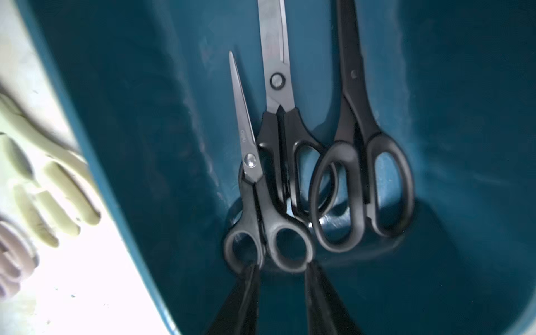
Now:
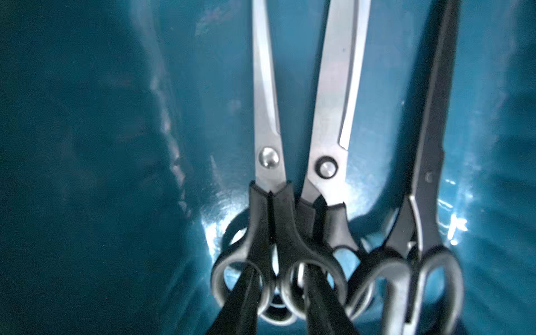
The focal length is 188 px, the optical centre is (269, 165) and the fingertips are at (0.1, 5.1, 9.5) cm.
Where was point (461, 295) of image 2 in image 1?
[411, 170]
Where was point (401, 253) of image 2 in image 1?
[348, 140]
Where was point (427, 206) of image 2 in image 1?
[359, 99]
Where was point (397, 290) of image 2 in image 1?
[352, 171]
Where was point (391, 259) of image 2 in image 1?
[340, 143]
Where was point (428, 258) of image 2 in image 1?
[372, 139]
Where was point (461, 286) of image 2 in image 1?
[405, 163]
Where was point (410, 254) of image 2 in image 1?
[359, 141]
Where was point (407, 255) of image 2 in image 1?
[353, 142]
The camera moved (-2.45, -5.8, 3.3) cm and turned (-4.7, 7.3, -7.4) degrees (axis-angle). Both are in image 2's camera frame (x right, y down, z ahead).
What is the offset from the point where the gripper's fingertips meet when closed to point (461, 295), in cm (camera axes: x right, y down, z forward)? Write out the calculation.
Match in image 1: (411, 170)
Lens distortion: small
Corrected for the turn = (411, 170) rotated by (4.7, -7.3, 7.4) degrees = (376, 170)
Parallax in y = 170 - 295 = -125 px
Pixels from centre = 170 - 165 = 5 px
Depth = (focal length · move down - pixels from centre · move ahead) / parallax = (188 · (-5.8) - 5 · 3.3) / (-125) = (-1090.4 - 16.5) / (-125) = -1106.9 / (-125) = 8.9 cm
Right of the camera ≈ 9.1 cm
Down from the camera ≈ 5.8 cm
Offset = (right, down, depth) - fingertips = (9.1, 5.8, 8.9) - (0.1, 5.1, 9.5) = (9.0, 0.7, -0.6) cm
If I closed now, would that point be between the fingertips? no
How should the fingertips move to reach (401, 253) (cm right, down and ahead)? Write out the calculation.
Match in image 1: (348, 140)
Lens distortion: small
Corrected for the turn = (348, 140) rotated by (4.7, -7.3, 7.4) degrees = (325, 134)
Parallax in y = 134 - 253 = -119 px
Pixels from centre = 134 - 165 = -31 px
Depth = (focal length · move down - pixels from centre · move ahead) / parallax = (188 · (-5.8) - (-31) · 3.3) / (-119) = (-1090.4 - (-102.3)) / (-119) = -988.1 / (-119) = 8.3 cm
Right of the camera ≈ 5.8 cm
Down from the camera ≈ 3.6 cm
Offset = (right, down, depth) - fingertips = (5.8, 3.6, 8.3) - (0.1, 5.1, 9.5) = (5.7, -1.5, -1.2) cm
If I closed now, would that point be between the fingertips? no
